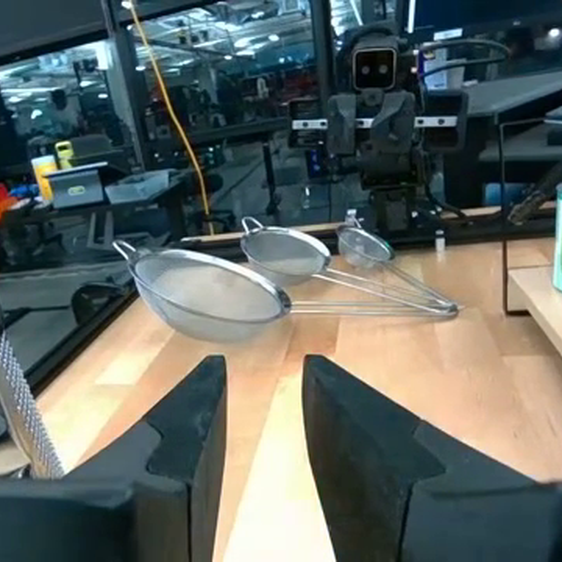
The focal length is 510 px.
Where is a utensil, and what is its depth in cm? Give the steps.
Position in the image: (289, 255)
Edge pixels: (241, 244), (456, 307)
Size in the image = √((456 − 241)² + (307 − 244)²) = 224 px
Real size ≈ 27.6 cm
Depth = focal length × real size ÷ size in the image = 510 × 27.6 ÷ 224 = 62.8 cm
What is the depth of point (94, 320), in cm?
64.9
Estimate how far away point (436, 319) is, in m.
0.51
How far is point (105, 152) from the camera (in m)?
2.57
